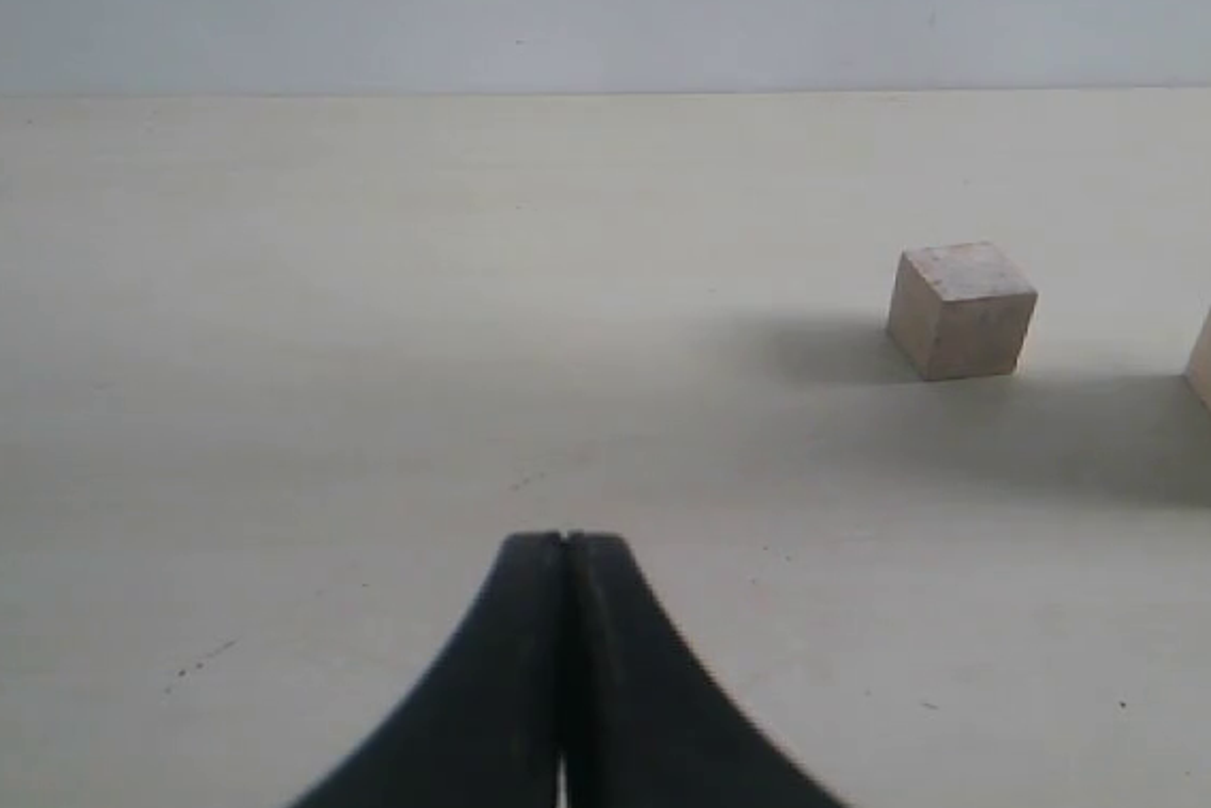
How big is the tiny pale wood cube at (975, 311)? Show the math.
Actual span ≈ 5.4 cm
Edges: (890, 311), (1030, 311)
Span in pixels = 1030 - 890 = 140 px
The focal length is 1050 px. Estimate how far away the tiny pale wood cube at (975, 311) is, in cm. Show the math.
Depth = focal length * actual span / span in pixels = 1050 * 5.4 / 140 = 40.5 cm
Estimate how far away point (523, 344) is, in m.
0.452
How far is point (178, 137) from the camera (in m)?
0.621
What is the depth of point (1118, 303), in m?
0.473
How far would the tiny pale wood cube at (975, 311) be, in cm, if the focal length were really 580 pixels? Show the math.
Depth = focal length * actual span / span in pixels = 580 * 5.4 / 140 = 22.4 cm
